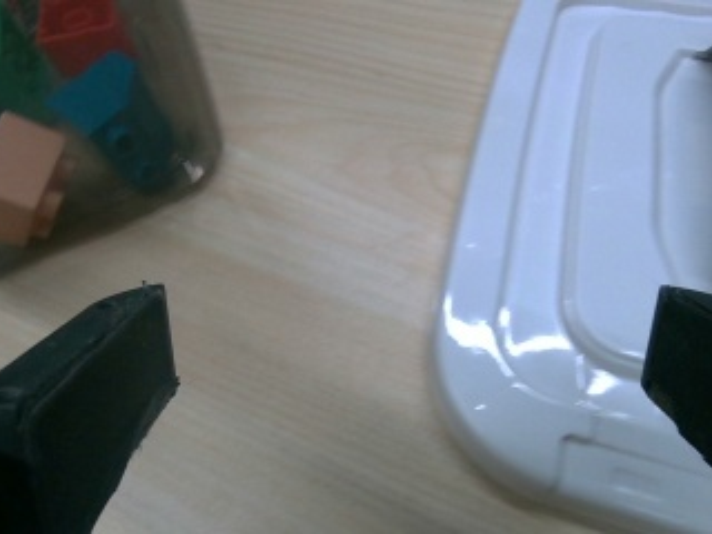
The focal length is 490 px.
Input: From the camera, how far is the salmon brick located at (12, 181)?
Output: Around 165 mm.
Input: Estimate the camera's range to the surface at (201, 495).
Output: Around 135 mm.
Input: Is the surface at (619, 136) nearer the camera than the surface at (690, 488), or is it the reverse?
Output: The surface at (690, 488).
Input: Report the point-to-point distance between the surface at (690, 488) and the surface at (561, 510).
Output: Around 35 mm.
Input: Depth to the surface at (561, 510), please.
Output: Around 127 mm.
